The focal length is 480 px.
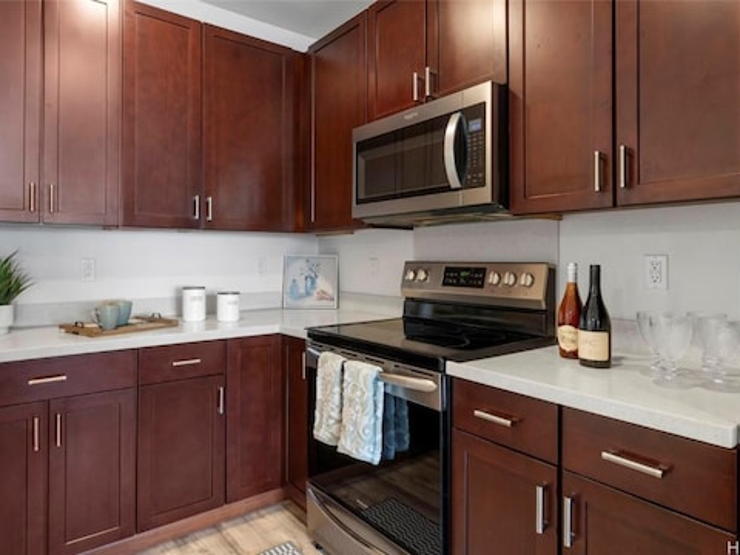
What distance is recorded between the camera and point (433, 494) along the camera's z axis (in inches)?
61.6

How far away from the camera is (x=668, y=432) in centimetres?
106

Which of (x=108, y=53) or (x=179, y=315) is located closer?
(x=108, y=53)

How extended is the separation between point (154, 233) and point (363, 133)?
47.8 inches

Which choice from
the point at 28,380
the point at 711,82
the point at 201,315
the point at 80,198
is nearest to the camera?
the point at 711,82

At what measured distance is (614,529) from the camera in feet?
3.78

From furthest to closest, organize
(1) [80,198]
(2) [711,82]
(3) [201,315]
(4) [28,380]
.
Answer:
(3) [201,315] > (1) [80,198] > (4) [28,380] > (2) [711,82]

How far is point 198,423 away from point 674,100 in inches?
80.2

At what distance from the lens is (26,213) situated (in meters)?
1.86

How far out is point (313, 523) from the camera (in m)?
2.05

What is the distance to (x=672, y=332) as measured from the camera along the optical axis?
1.34 metres

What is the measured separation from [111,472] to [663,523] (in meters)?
1.84

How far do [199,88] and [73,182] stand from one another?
751 mm

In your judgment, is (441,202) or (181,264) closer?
(441,202)

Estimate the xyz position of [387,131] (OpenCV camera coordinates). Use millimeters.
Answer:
(71, -614, 2045)

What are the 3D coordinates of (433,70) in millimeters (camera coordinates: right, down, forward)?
(250, -824, 1939)

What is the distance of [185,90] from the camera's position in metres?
2.26

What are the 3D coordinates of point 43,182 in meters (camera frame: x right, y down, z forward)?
(-1.33, -0.39, 1.89)

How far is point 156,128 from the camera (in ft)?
7.14

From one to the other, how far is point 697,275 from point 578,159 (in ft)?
1.66

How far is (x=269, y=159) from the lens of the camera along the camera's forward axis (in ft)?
8.43

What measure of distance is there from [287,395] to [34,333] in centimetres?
111
